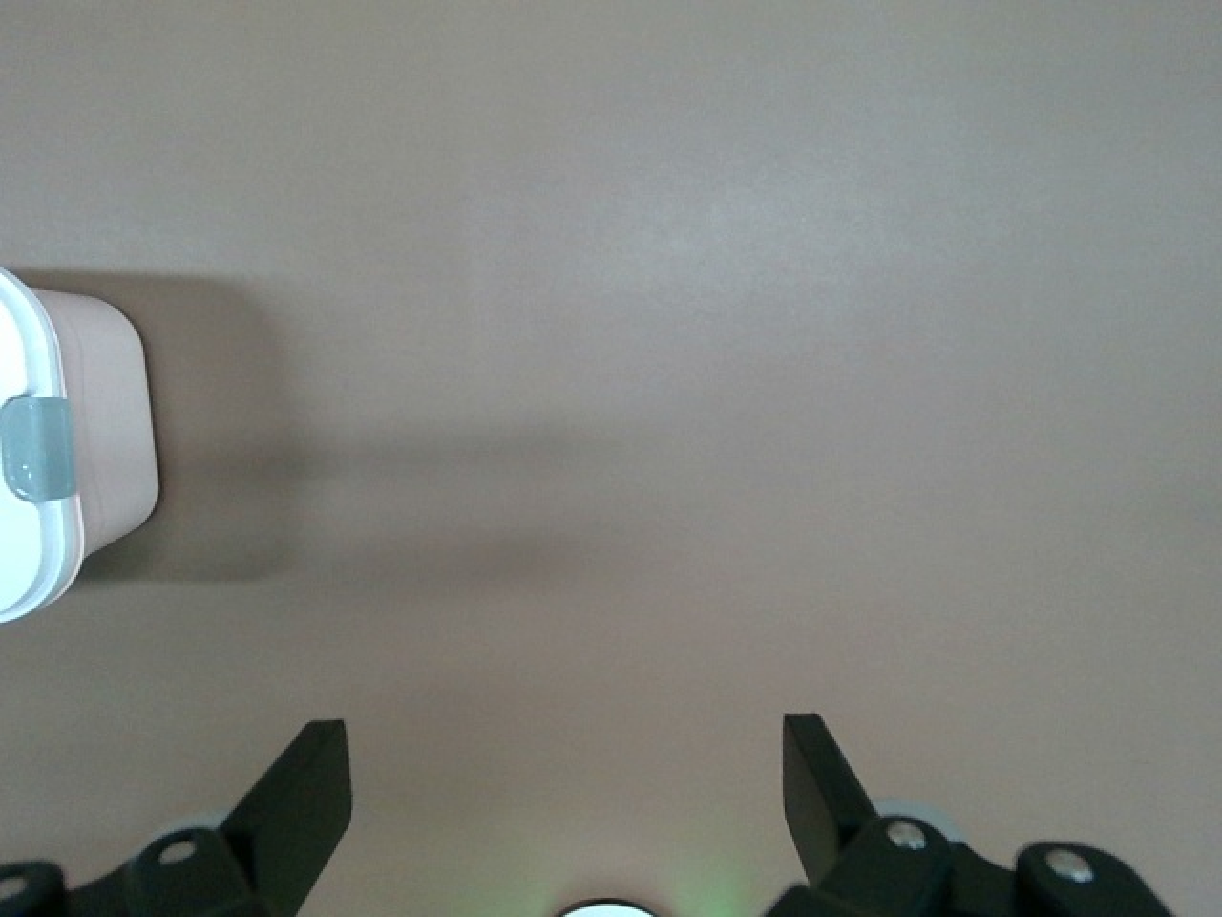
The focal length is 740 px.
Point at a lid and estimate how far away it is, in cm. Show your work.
Location: (41, 501)
Opposite edges: (42, 308), (42, 606)
Span in pixels = 606 − 308 = 298 px
Physical span ≈ 17.3 cm
Depth = focal length × physical span ÷ span in pixels = 740 × 17.3 ÷ 298 = 43.0 cm
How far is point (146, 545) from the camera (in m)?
0.626
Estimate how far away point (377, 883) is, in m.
0.686
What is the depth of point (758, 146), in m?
0.561
